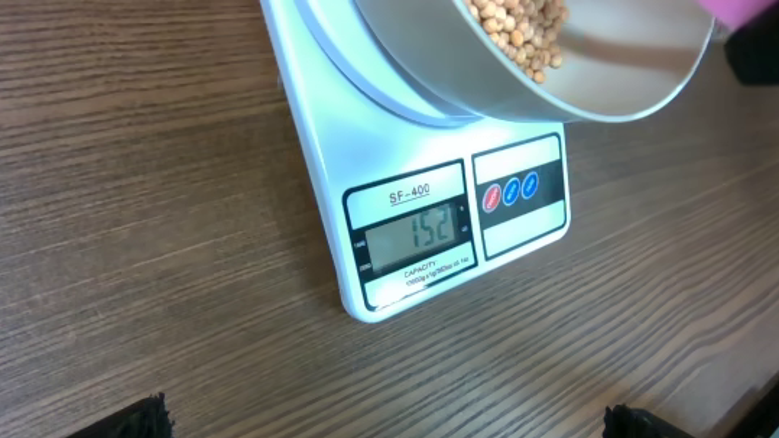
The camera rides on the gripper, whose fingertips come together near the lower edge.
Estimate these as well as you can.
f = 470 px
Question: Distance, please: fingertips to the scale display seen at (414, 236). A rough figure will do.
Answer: 0.13 meters

